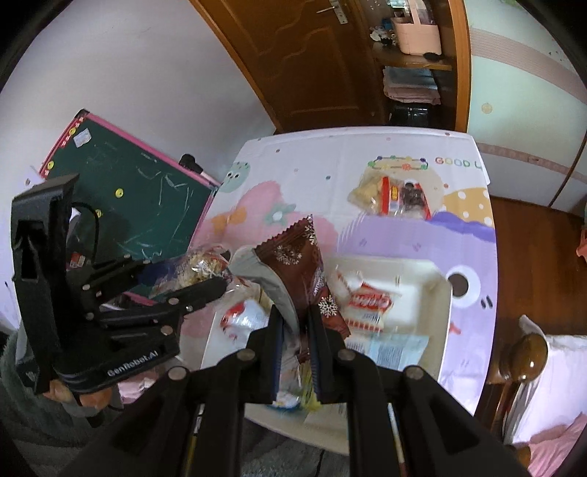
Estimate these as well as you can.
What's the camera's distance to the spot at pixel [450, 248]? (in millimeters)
Approximately 299 millimeters.

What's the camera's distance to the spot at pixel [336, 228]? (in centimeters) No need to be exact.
Depth: 40 centimeters.

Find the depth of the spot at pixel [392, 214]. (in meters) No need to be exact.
It's roughly 0.36 meters from the lens.

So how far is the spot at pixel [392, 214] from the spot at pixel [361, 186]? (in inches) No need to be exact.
Straight line: 4 inches.

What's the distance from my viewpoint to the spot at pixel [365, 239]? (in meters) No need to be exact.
Roughly 0.37 meters.

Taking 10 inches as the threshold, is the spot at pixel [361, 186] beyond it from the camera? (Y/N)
Y

